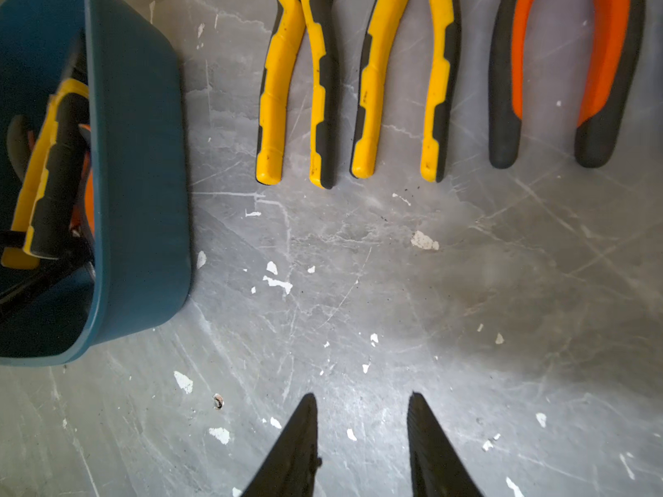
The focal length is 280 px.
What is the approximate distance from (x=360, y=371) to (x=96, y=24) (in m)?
0.23

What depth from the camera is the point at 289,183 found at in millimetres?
187

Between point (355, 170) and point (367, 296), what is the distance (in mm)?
66

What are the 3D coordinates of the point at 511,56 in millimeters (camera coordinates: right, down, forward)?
(79, -79, 117)

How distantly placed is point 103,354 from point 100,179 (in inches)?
7.21

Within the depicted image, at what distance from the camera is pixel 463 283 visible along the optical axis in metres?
0.14

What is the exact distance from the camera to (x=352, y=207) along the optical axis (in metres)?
0.17

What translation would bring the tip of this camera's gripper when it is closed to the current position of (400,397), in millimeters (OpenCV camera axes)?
(29, 25, 55)

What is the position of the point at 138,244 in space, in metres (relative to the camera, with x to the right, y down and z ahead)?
(-0.114, -0.002, 0.178)

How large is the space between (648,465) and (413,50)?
0.21 metres

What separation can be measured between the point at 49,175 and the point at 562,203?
28.5 centimetres

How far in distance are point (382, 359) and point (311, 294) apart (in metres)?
0.06

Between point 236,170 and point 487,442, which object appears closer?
point 487,442

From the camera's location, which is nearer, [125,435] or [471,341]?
[471,341]

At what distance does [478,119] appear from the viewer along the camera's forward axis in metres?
0.14

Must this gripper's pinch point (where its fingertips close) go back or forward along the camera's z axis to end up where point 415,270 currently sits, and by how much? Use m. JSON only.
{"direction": "forward", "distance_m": 0.054}

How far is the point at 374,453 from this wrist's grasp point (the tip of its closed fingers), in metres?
0.09

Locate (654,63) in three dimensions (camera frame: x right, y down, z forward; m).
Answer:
(0.137, -0.073, 0.107)

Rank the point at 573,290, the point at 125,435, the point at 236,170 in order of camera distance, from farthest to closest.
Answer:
the point at 125,435
the point at 236,170
the point at 573,290

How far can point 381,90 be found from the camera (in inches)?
5.95

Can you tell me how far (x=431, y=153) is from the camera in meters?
0.13

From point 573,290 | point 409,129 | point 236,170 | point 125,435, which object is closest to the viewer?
point 573,290

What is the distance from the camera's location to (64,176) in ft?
0.62

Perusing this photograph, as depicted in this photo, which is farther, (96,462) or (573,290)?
(96,462)

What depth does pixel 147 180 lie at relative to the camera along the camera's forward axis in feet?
0.62

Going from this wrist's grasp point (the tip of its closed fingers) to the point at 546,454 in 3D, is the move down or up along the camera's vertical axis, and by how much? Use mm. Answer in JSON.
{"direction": "down", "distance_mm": 38}

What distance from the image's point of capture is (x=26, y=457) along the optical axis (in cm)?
32.0
